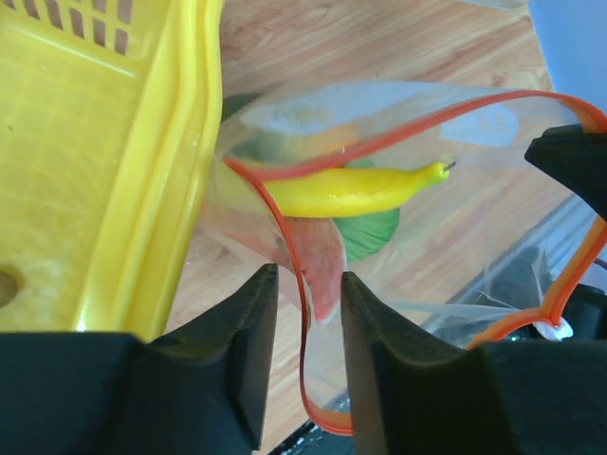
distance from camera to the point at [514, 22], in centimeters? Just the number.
48.2
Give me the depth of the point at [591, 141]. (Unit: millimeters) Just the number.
135
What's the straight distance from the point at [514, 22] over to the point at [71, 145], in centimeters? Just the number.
54.0
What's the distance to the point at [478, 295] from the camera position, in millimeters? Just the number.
479
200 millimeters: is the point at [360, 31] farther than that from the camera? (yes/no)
yes
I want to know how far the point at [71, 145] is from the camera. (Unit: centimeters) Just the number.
29.2
